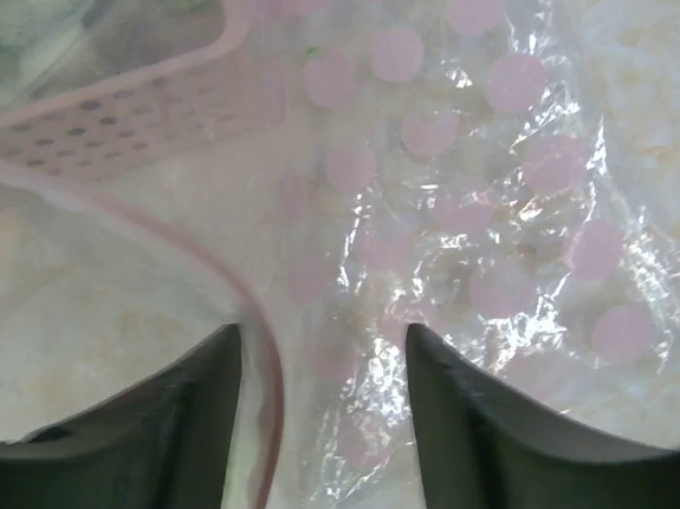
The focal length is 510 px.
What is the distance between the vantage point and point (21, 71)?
0.21m

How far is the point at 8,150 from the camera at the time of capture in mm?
212

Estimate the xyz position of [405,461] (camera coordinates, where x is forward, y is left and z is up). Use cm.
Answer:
(23.8, -3.1, -9.7)

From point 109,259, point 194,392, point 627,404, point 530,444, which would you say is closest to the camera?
point 530,444

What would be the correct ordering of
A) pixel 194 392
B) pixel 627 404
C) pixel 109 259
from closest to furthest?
1. pixel 194 392
2. pixel 627 404
3. pixel 109 259

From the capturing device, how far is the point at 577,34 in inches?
10.68

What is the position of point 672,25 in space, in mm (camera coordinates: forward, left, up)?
(269, -175, 120)

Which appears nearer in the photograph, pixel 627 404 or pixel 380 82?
pixel 627 404

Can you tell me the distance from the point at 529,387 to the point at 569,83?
0.16m

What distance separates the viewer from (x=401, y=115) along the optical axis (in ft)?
0.88

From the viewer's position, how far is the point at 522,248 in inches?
9.95

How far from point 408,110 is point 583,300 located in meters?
0.13

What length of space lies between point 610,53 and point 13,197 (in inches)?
12.58

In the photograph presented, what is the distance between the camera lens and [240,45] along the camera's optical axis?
19.1cm

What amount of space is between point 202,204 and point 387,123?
105 mm

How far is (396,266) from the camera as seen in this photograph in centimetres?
25.5

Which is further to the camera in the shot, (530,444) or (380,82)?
(380,82)

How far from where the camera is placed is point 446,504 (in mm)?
100

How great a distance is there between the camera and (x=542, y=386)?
24.0cm

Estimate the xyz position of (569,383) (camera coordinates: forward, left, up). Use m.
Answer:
(0.240, -0.108, -0.061)

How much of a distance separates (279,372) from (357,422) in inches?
1.75

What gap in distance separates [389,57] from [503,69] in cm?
6.0
